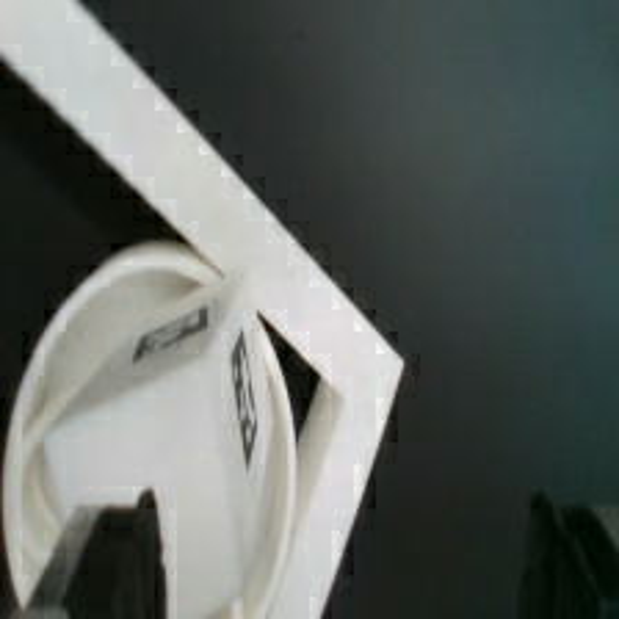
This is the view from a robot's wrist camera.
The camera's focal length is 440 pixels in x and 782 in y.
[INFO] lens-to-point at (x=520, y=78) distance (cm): 22
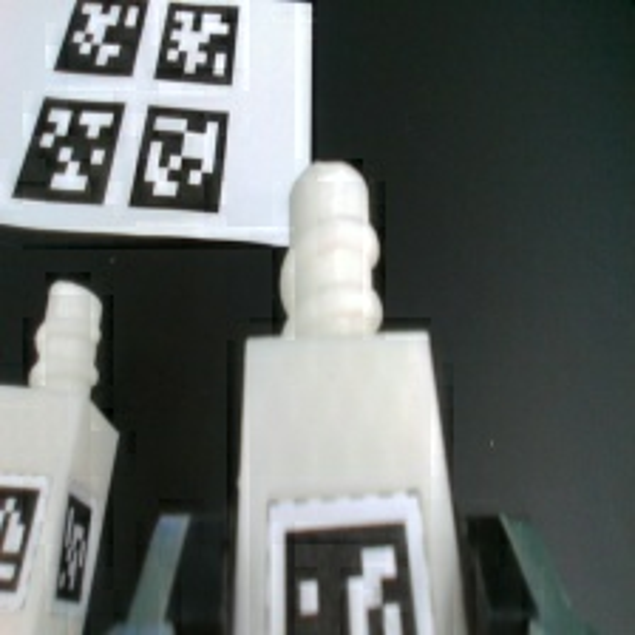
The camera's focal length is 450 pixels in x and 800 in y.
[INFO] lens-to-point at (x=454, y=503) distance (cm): 20
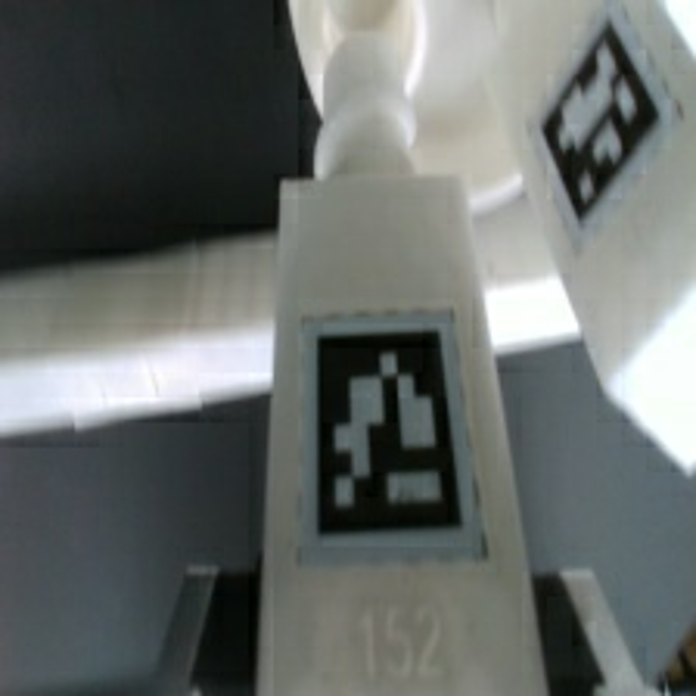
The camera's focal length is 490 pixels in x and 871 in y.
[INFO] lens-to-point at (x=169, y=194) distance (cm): 19
